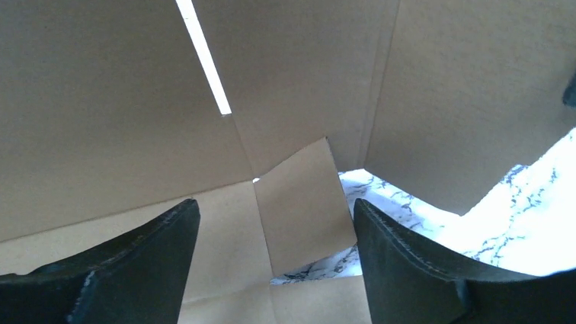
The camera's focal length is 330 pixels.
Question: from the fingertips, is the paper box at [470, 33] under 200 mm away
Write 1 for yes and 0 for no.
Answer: 1

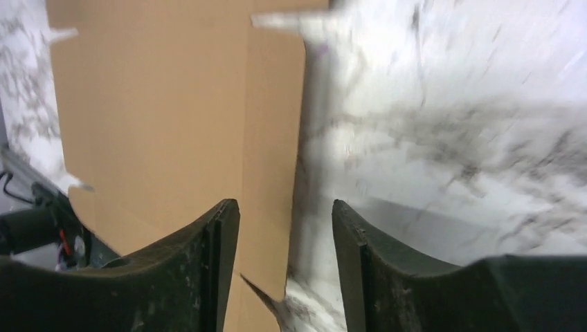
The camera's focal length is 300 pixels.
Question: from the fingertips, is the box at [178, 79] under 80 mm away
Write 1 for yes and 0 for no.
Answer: 0

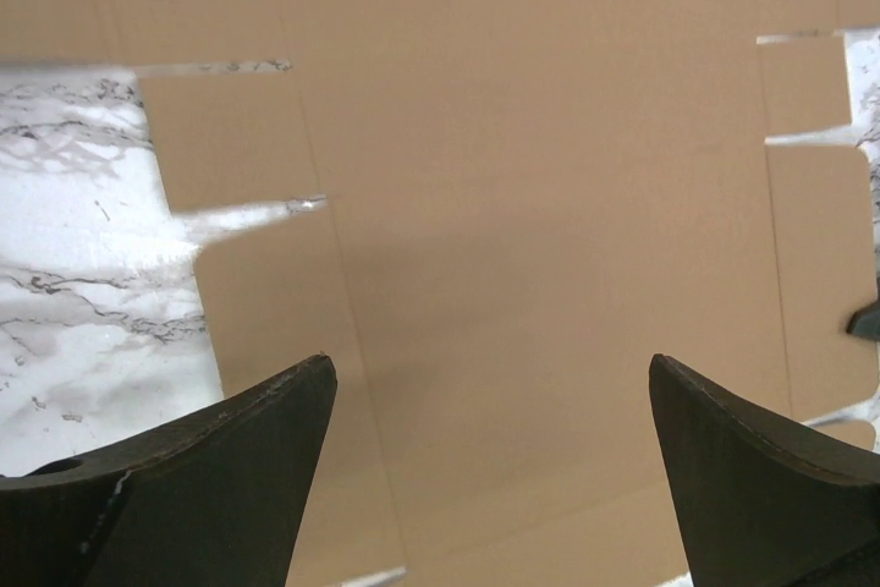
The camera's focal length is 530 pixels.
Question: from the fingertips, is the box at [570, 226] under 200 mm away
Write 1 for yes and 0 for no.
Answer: 1

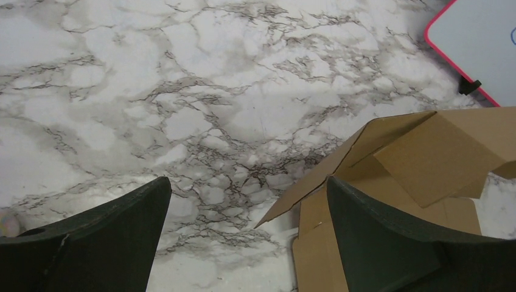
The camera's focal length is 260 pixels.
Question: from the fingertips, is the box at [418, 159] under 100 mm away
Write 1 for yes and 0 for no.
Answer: 0

